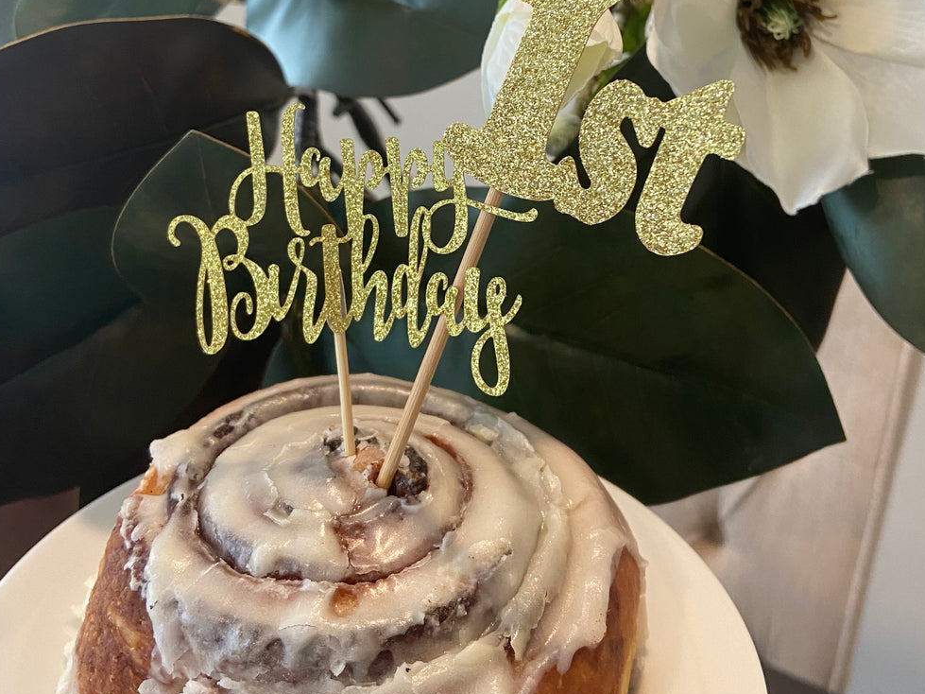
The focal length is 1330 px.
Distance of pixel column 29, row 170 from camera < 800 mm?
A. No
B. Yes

B.

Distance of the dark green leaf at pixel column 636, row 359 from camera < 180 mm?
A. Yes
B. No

B.

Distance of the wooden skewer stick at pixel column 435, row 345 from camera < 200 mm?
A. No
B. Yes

A.

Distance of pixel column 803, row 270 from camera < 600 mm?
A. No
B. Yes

B.

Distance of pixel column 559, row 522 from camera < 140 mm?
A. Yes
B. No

B.

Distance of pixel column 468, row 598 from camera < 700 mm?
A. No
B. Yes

B.

